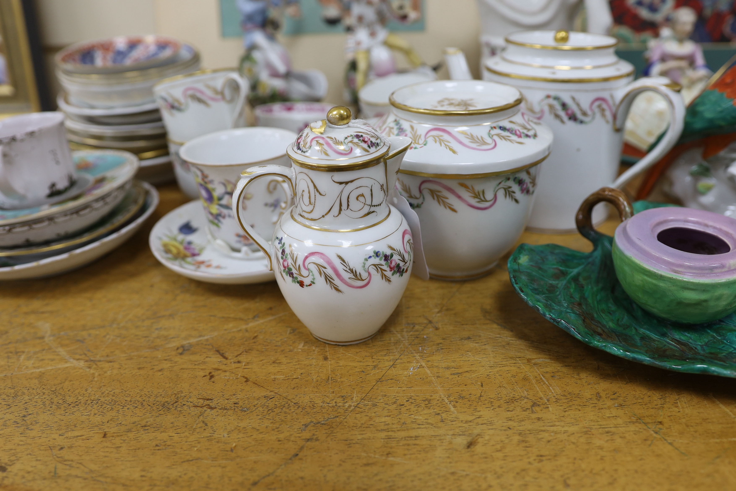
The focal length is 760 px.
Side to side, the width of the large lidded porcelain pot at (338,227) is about four inches.
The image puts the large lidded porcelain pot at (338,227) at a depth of nineteen inches.
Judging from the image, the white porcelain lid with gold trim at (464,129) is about five inches long.
